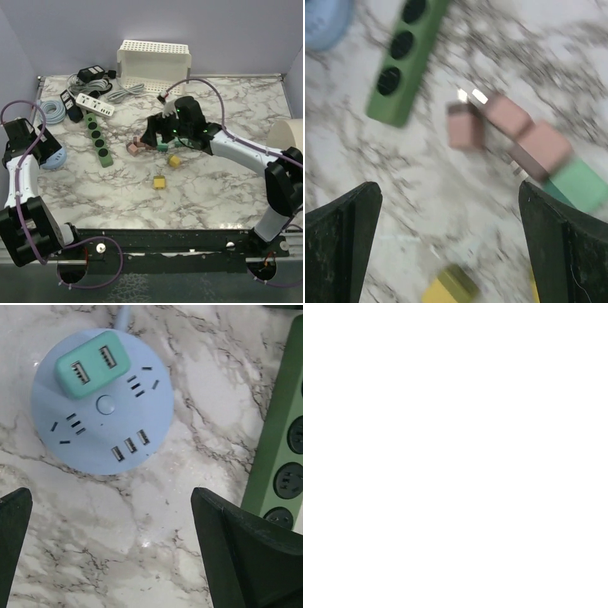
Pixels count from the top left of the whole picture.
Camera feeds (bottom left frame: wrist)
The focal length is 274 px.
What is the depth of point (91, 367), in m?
0.153
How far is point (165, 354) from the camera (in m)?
0.237
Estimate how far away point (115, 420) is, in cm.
20.9
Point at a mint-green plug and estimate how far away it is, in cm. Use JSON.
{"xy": [87, 363], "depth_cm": 15.2}
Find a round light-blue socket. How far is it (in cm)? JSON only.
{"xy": [105, 426], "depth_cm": 20.8}
